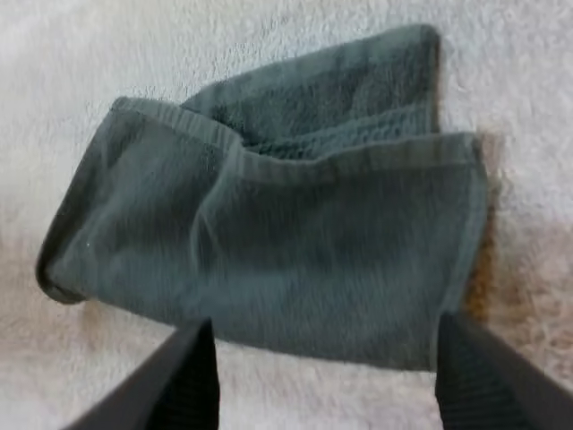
point-to-point distance the surface at (67, 28)–the surface at (274, 335): 13.2 inches
the surface at (115, 268) depth: 13.5 inches
the surface at (14, 59) camera range: 20.0 inches
lens-to-surface at (203, 309) distance: 11.9 inches
the surface at (274, 335) depth from viewpoint: 10.7 inches
camera range to the surface at (67, 28): 18.0 inches
real distance the surface at (115, 268) to the surface at (321, 230): 5.9 inches
